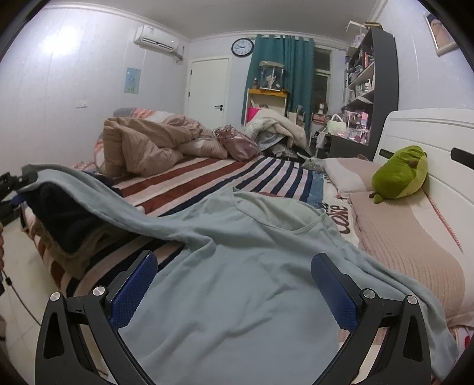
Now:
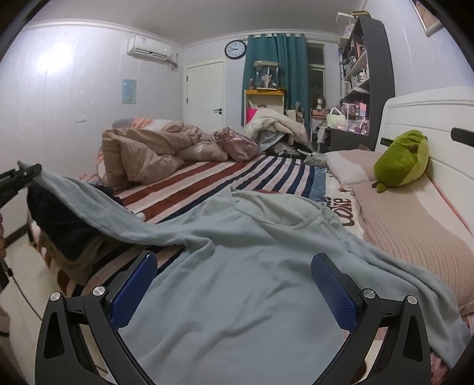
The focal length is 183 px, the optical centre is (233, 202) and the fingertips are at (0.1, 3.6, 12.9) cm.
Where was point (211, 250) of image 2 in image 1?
[212, 250]
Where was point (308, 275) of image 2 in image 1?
[307, 279]
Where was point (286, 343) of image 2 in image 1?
[286, 344]
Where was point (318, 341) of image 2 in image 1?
[316, 343]
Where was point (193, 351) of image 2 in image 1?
[195, 352]
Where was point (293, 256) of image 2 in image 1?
[292, 260]
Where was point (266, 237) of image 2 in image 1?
[267, 239]
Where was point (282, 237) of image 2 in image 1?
[283, 240]
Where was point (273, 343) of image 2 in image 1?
[274, 344]
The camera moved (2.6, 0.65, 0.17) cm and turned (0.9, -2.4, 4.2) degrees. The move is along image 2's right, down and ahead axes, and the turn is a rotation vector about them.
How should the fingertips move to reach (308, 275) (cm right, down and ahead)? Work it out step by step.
In image 1: (307, 279)
Lens distortion: too large to triangulate
Depth ≈ 30.2 cm
Right of the camera ≈ 14.1 cm
Down from the camera ≈ 13.8 cm
Offset = (right, down, depth) - fingertips = (14.1, 13.8, 30.2) - (0.1, 3.6, 12.9) = (14.0, 10.2, 17.3) cm
Between the fingers? no
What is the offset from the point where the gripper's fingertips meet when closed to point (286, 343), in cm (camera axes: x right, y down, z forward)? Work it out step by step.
In image 1: (286, 344)
Lens distortion: too large to triangulate
Depth ≈ 18.4 cm
Right of the camera ≈ 7.2 cm
Down from the camera ≈ 19.1 cm
Offset = (right, down, depth) - fingertips = (7.2, 19.1, 18.4) - (0.1, 3.6, 12.9) = (7.1, 15.5, 5.5) cm
Between the fingers? no
